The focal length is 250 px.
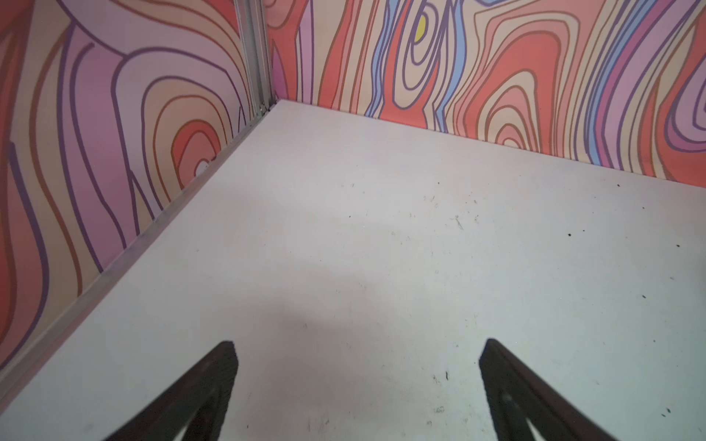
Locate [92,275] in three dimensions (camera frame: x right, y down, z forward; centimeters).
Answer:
(-27.1, 5.6, 25.4)

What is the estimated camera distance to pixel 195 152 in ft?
1.182

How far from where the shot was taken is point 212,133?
1.271 feet

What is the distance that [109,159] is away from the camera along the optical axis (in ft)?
0.810

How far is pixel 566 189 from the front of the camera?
1.224 ft

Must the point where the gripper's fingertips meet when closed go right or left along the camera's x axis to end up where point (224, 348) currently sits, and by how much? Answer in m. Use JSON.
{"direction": "left", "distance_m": 0.046}

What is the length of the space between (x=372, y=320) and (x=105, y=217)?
28.9 cm

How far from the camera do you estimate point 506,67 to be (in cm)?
40.2

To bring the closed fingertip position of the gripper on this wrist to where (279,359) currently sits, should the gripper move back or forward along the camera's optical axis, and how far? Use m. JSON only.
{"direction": "forward", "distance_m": 0.091}

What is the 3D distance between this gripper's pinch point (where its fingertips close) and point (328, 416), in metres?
0.107

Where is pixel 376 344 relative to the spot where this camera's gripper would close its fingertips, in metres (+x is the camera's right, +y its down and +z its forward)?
(0.018, 0.046, 0.106)

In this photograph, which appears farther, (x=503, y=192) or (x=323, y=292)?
(x=503, y=192)

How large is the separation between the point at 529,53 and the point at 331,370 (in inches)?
19.48

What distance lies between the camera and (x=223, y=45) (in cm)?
37.1

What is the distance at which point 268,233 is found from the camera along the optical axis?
260 mm

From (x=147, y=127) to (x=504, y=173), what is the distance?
1.573 feet

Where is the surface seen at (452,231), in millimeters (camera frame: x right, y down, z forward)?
(114, 16, 290)

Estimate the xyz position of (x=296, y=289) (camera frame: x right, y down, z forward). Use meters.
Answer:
(-0.053, 0.061, 0.223)

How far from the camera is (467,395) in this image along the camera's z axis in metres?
0.184

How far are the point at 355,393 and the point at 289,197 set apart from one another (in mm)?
200

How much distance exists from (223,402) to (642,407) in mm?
301

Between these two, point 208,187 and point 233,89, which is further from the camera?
point 233,89

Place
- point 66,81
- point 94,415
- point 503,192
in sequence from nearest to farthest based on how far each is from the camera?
point 94,415 → point 66,81 → point 503,192

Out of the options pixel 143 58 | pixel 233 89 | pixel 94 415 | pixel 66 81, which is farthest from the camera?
pixel 233 89

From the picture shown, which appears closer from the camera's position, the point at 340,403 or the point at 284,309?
the point at 340,403

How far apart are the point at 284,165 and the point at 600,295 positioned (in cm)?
38.6

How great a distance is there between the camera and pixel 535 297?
246 millimetres
